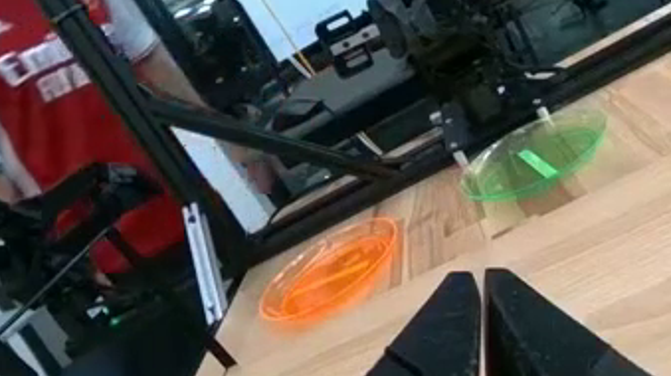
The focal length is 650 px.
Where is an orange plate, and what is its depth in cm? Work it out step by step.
Position in the image: (329, 278)
Edges: (259, 309), (395, 241)
Size in pixels = √((395 − 259)² + (309 − 241)²) = 152 px
Actual size ≈ 16.0 cm
Depth = focal length × actual size / size in pixels = 650 × 16.0 / 152 = 68.4 cm
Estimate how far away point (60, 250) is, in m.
0.818
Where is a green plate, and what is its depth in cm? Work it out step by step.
Position in the image: (539, 155)
Edges: (464, 193), (604, 123)
Size in pixels = √((604 − 464)² + (193 − 123)²) = 157 px
Actual size ≈ 15.6 cm
Depth = focal length × actual size / size in pixels = 650 × 15.6 / 157 = 64.6 cm
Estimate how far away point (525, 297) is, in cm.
9.3
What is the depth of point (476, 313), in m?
0.086
